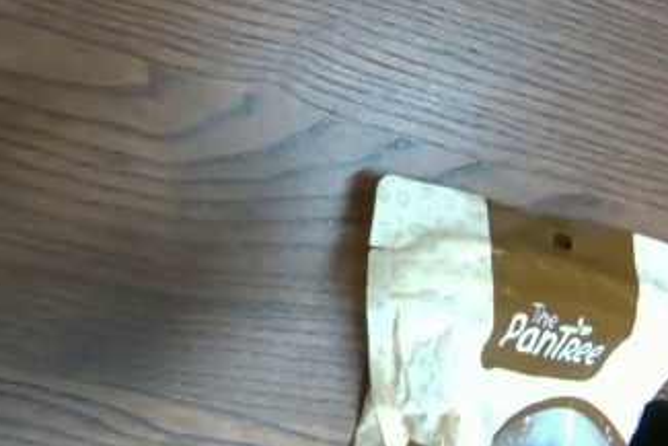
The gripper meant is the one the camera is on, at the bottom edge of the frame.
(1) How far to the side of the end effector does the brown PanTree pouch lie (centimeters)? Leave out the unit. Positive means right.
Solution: 8.4
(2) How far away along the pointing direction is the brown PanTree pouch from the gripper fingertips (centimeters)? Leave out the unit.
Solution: 12.4
